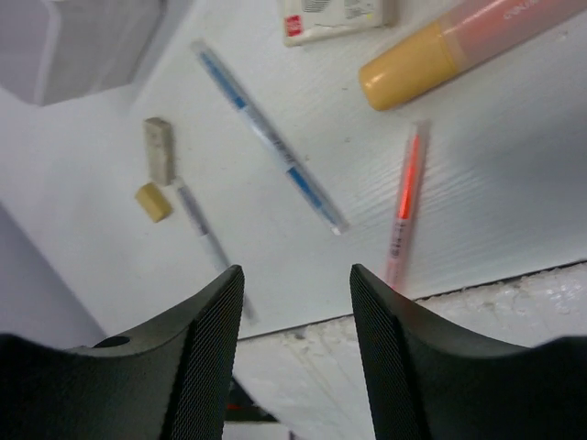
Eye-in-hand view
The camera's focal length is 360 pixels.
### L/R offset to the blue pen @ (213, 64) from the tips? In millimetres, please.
60 mm left

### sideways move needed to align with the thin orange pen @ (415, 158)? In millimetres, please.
65 mm right

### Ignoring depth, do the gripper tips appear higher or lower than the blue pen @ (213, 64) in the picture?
lower

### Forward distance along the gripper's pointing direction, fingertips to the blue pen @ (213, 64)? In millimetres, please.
approximately 164 mm

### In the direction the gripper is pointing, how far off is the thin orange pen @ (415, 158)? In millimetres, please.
approximately 75 mm

